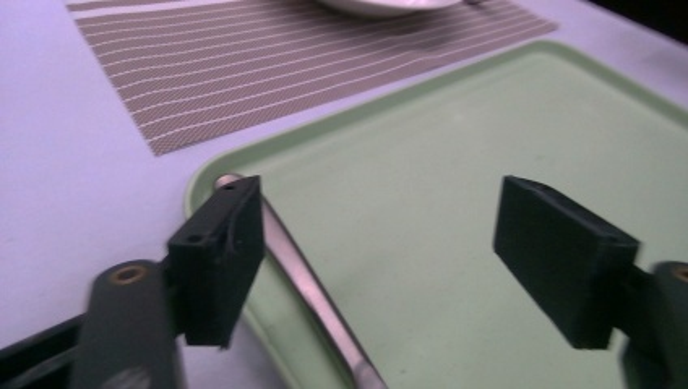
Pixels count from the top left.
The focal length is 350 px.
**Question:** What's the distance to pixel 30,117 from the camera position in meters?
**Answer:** around 0.185 meters

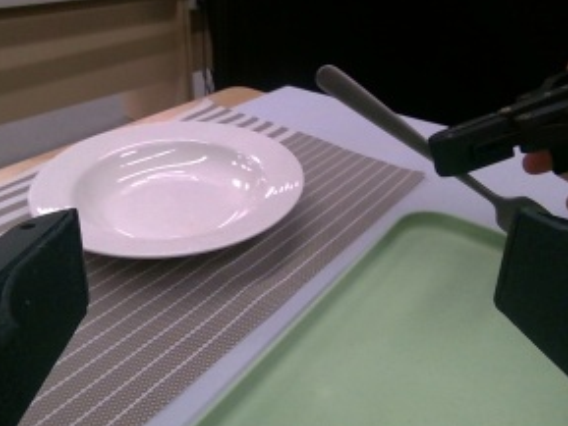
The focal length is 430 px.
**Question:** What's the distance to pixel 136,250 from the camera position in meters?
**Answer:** around 0.255 meters

